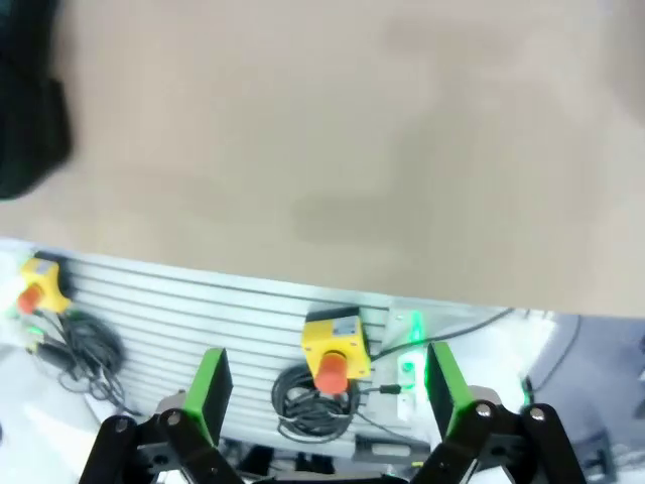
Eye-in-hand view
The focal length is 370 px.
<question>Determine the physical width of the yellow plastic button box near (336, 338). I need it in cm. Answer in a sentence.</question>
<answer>The estimated width of the yellow plastic button box near (336, 338) is 7.8 cm.</answer>
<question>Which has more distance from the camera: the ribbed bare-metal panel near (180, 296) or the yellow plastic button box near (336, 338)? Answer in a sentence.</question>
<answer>Of the yellow plastic button box near (336, 338) and the ribbed bare-metal panel near (180, 296), the one sitting further away is the ribbed bare-metal panel.</answer>
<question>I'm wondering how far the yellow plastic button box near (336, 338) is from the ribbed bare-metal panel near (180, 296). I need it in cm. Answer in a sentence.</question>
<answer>The estimated distance from the yellow plastic button box near (336, 338) to the ribbed bare-metal panel near (180, 296) is 23.2 cm.</answer>
